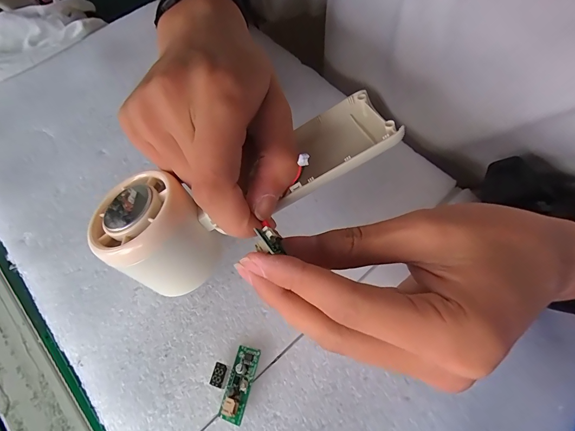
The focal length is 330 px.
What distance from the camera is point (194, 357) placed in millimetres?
189

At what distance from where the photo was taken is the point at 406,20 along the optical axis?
225 mm

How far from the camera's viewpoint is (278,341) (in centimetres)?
19.8

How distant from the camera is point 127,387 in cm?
17.9

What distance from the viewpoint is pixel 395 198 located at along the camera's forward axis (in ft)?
0.827

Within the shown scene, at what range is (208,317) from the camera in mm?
200

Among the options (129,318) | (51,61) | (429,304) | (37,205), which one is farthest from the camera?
(51,61)

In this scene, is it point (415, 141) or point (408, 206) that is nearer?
point (408, 206)

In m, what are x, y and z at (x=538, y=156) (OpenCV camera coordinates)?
(0.165, -0.039, 0.236)

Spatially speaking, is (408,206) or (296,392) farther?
(408,206)

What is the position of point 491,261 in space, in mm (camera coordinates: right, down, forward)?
(79, 18, 138)

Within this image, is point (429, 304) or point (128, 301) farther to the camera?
point (128, 301)

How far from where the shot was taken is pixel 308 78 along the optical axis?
296 mm

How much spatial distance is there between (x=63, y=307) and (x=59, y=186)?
3.61 inches

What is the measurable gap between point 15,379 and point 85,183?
0.139 metres

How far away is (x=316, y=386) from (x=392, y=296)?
0.093 m

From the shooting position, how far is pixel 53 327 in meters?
0.189

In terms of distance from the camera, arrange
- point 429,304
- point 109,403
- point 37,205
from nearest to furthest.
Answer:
point 429,304
point 109,403
point 37,205

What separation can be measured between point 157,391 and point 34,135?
224mm

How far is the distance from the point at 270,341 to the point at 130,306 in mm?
90

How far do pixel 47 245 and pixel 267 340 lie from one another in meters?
0.162

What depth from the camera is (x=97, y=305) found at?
19.7cm

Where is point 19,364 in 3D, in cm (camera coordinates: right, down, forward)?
(-18.1, 10.1, 20.5)
